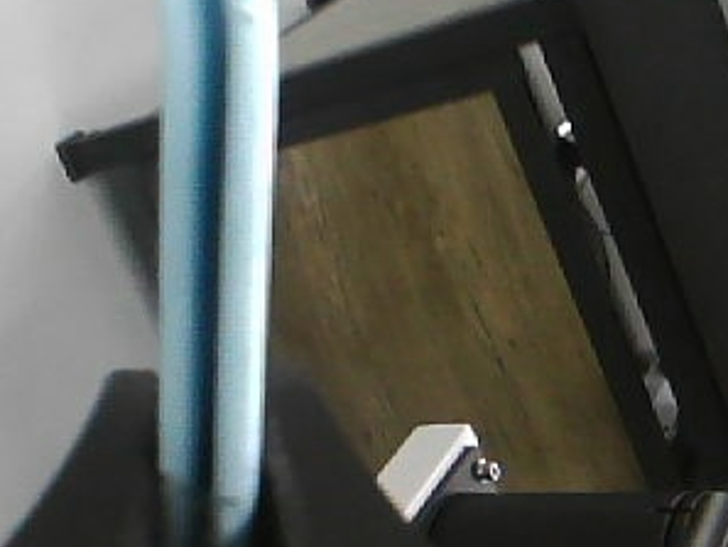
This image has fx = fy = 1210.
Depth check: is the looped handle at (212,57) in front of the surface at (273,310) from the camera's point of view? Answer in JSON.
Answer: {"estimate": true}
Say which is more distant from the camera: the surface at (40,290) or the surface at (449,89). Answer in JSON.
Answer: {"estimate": "surface at (40,290)"}
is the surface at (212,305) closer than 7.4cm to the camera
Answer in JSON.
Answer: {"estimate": false}
